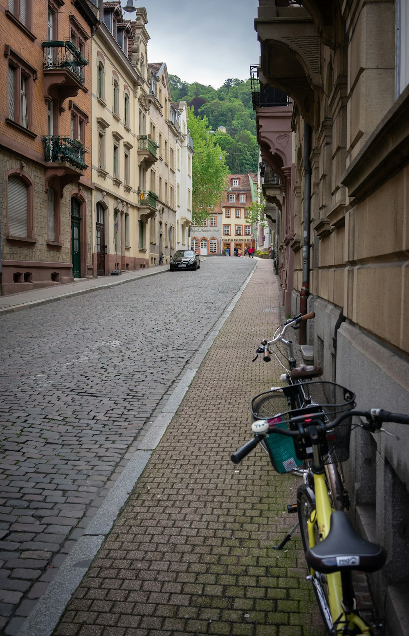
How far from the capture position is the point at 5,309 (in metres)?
16.2

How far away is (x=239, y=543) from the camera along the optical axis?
3984mm

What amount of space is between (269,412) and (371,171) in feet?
5.04

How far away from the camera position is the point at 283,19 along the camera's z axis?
8328 mm

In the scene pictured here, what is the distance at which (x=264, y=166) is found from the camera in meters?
29.1

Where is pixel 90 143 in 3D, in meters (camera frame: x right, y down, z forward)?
(-5.56, -8.54, 28.81)

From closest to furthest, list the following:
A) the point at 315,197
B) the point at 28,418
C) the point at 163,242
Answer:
the point at 28,418, the point at 315,197, the point at 163,242

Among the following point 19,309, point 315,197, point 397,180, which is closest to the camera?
point 397,180

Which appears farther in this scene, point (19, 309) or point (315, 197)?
point (19, 309)

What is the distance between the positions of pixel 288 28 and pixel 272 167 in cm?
1310

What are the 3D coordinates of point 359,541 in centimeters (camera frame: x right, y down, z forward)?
(52, 75, 197)

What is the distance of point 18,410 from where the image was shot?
23.4ft

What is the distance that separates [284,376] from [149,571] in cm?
151

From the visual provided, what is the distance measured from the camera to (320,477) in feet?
8.28

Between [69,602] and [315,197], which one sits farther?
[315,197]

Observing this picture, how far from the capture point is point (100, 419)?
6.90 metres

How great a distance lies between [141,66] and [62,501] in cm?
4021

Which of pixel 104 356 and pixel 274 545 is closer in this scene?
pixel 274 545

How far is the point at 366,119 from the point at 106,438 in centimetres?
404

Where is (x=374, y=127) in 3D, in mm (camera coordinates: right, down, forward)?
(1175, -1320, 4090)

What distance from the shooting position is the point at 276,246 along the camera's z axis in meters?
42.7

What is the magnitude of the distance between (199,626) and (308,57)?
7710 millimetres

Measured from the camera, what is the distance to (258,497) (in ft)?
15.3
